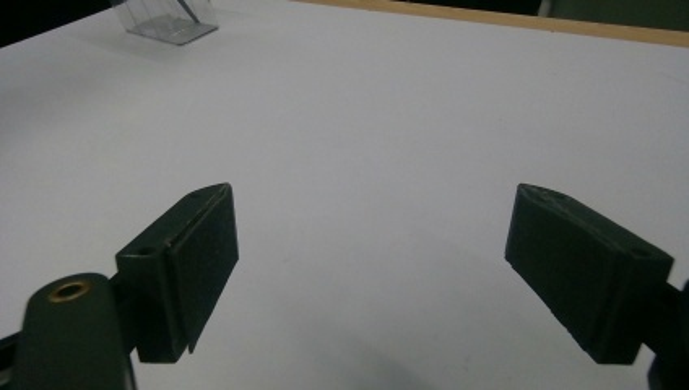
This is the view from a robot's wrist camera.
the surface at (350, 101) to the surface at (538, 329) dist (millimetres): 201
the surface at (665, 95) z distance from camera (millimetres): 236
depth to the surface at (632, 348) (millimetres): 71
depth gap the surface at (637, 30) vs the surface at (350, 101) (millimetres): 74
the surface at (610, 203) compared to the surface at (538, 329), nearer: surface at (538, 329)
camera-to-surface at (577, 150) distance (millimetres): 210
